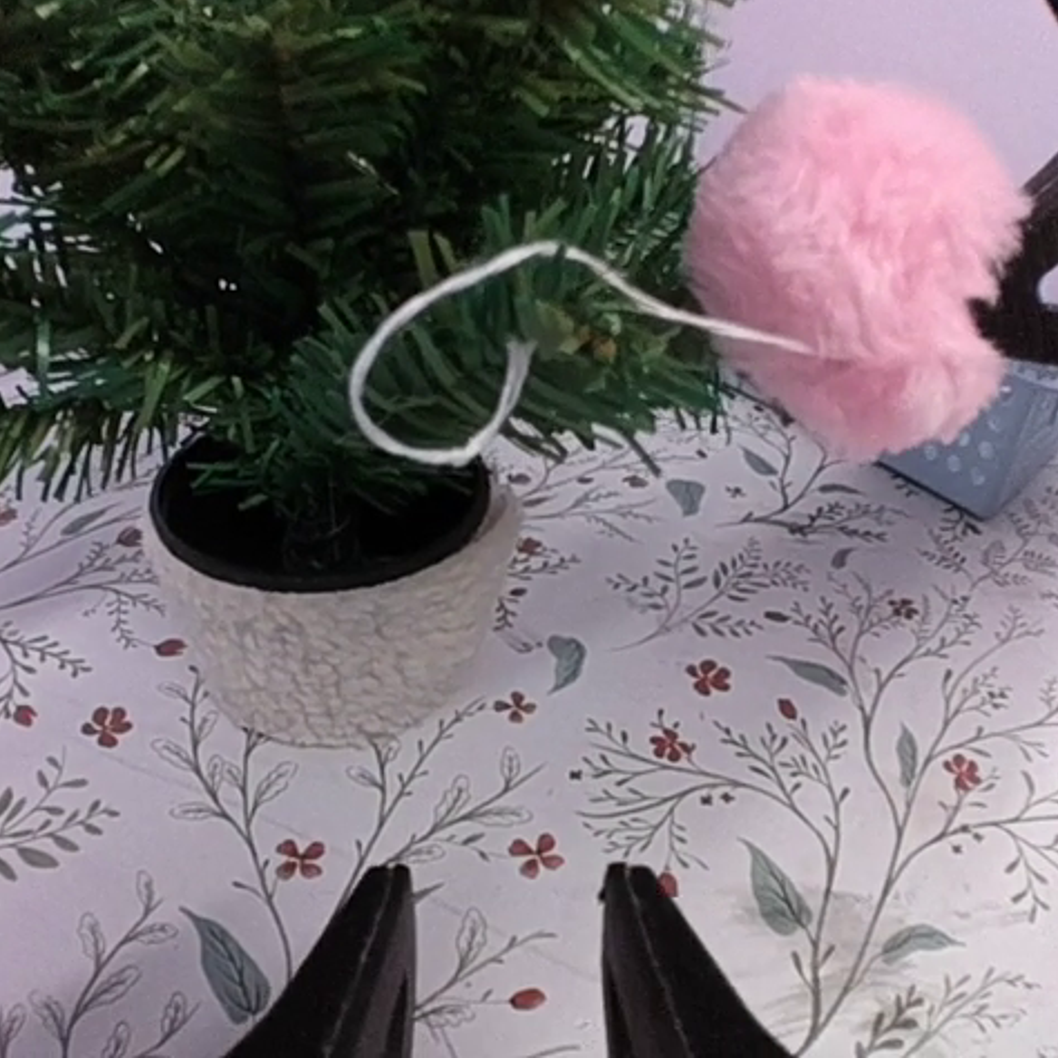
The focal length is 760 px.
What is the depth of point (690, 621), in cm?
27.4
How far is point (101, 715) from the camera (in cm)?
21.2
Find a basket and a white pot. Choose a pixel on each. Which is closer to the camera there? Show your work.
Basket: pixel (976, 472), depth ≈ 34.6 cm
White pot: pixel (358, 666), depth ≈ 18.9 cm
Compare the depths: 18.9 < 34.6
Answer: white pot
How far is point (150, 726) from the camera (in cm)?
21.1
